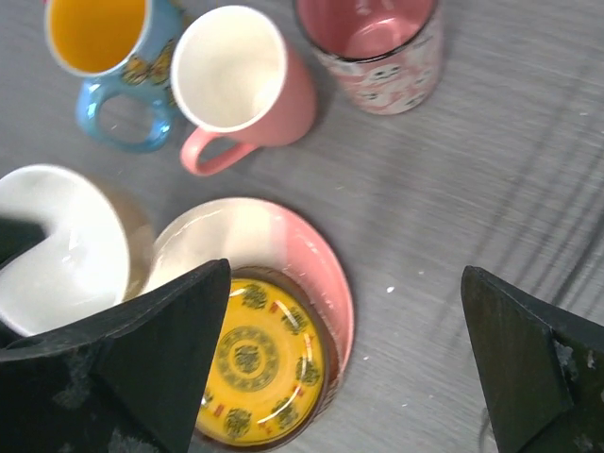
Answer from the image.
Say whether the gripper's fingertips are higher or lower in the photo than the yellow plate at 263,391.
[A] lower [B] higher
B
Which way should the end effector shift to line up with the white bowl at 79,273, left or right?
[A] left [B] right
A
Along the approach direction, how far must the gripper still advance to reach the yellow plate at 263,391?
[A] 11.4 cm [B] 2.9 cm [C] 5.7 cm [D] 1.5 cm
B
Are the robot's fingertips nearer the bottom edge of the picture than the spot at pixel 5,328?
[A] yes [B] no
B
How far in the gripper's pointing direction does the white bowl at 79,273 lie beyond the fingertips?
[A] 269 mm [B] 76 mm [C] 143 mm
B
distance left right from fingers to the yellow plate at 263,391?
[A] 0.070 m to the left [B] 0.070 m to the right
A
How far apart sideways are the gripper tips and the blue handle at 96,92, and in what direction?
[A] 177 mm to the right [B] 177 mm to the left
B
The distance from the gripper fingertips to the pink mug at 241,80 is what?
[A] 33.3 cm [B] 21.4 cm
B
